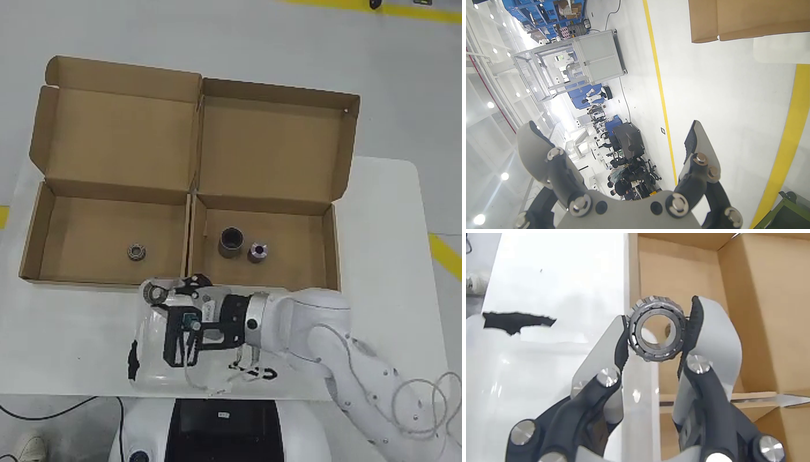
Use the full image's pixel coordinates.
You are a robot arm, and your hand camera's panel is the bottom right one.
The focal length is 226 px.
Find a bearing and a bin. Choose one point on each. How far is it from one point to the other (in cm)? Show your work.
Bearing: at (657, 355), depth ≈ 12.8 cm
Bin: at (476, 377), depth ≈ 27.1 cm
Gap across the image ≈ 22.3 cm
Depth gap = 27.1 - 12.8 = 14.3 cm
Distance = sqrt(gap across the image^2 + depth gap^2) = sqrt(22.3^2 + 14.3^2) = 26.5 cm
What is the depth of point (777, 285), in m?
0.396
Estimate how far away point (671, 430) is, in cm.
31.4
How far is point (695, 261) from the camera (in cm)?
45.1
